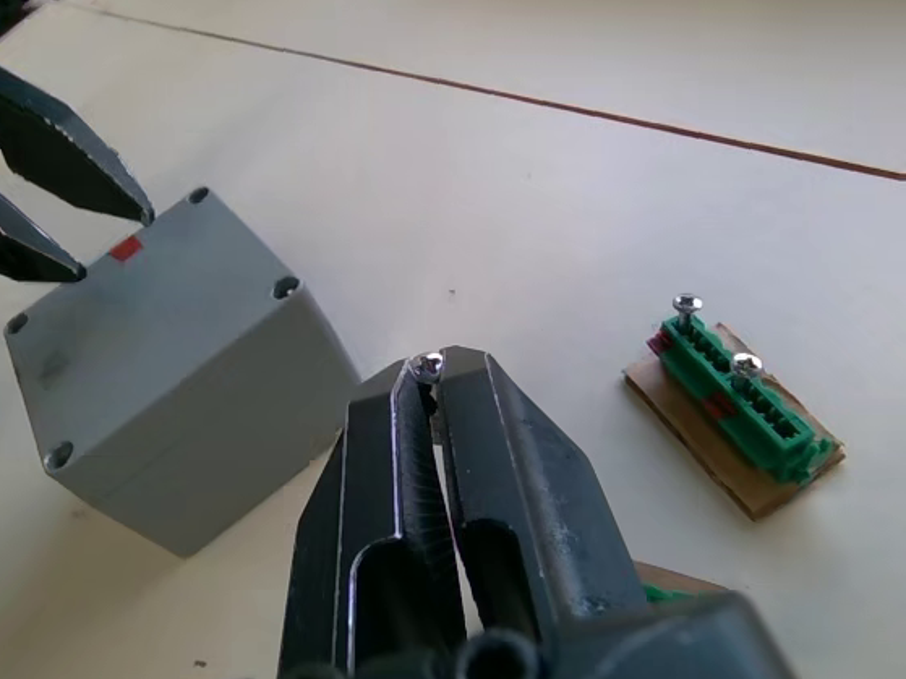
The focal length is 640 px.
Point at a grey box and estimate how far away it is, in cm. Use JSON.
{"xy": [187, 376], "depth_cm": 14.9}
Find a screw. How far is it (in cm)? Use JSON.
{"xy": [684, 303], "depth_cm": 16.0}
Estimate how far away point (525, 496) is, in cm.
6.4
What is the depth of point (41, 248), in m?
0.154
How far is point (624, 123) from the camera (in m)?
0.239
